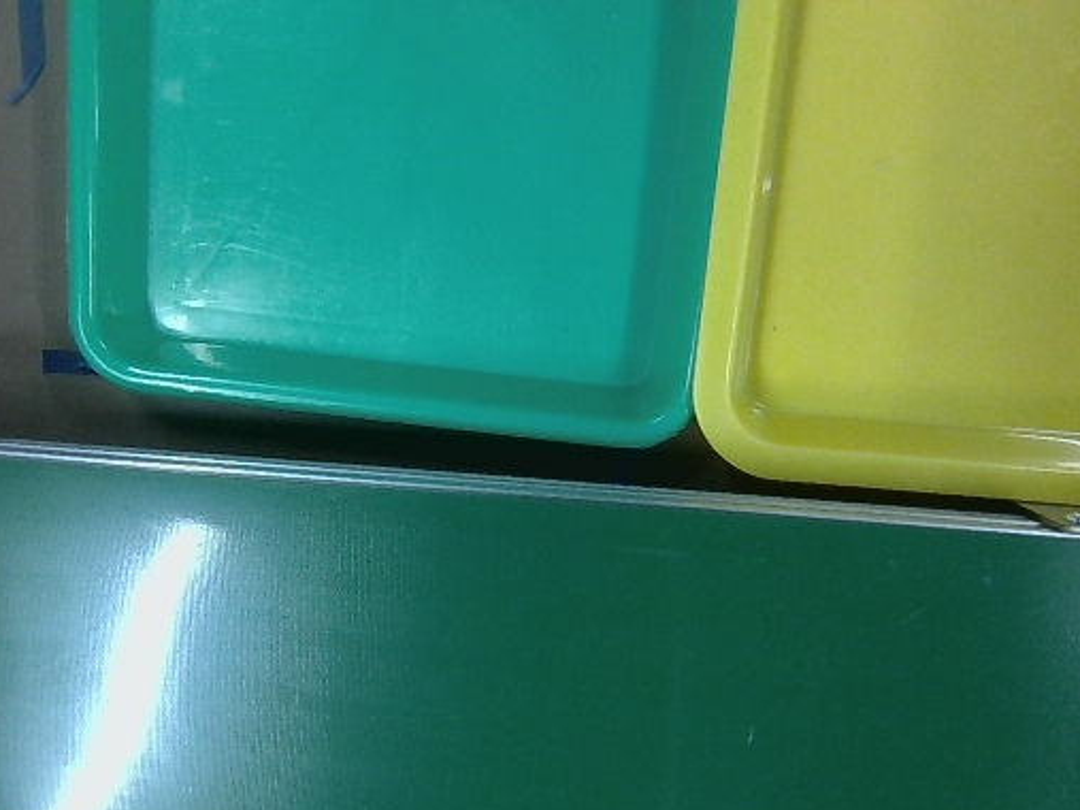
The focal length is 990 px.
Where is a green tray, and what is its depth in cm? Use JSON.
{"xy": [388, 192], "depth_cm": 39.5}
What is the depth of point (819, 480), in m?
0.39
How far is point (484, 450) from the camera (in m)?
0.42
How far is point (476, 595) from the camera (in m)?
0.36
